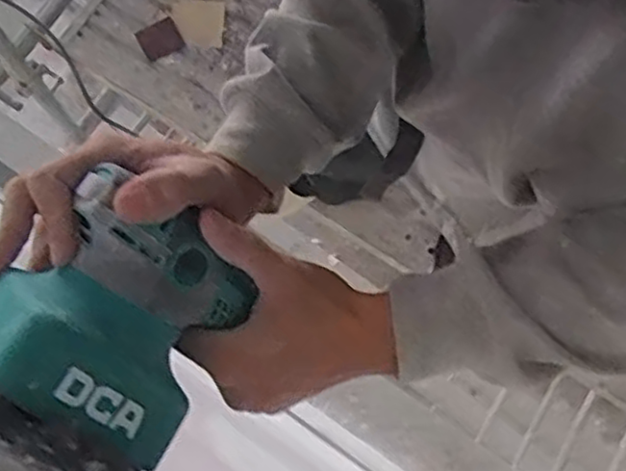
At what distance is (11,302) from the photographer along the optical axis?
0.986 feet

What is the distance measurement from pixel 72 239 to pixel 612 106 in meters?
0.242

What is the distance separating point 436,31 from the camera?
1.276 ft

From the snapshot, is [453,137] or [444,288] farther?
[453,137]

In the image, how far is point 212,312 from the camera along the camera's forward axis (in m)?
0.338

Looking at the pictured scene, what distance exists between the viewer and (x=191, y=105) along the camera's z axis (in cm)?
128.2

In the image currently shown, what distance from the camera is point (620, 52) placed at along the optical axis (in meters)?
0.278

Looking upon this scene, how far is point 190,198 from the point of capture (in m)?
0.311

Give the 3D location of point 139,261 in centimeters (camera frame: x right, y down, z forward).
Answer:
(-7.7, 1.1, 30.7)

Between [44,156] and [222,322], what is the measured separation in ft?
5.665

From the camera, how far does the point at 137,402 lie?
12.14 inches

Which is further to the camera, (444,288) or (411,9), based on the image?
(411,9)

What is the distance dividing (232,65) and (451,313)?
1.077 m

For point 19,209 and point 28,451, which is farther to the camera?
point 19,209

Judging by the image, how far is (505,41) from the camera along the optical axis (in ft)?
1.120

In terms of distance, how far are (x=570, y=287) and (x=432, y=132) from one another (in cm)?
13.4

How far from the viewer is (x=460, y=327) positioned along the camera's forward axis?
34.1cm

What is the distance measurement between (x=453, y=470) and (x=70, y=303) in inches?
79.26

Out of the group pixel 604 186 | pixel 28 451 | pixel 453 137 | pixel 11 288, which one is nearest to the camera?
pixel 28 451

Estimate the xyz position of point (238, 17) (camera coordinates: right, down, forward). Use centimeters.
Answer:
(-14.9, -42.8, 134.9)

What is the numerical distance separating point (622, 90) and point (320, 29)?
16.1 centimetres

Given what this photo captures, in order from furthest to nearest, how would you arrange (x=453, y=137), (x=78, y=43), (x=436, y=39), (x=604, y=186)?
(x=78, y=43) > (x=453, y=137) > (x=436, y=39) > (x=604, y=186)

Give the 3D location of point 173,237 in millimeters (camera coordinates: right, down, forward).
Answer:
(-62, 1, 306)
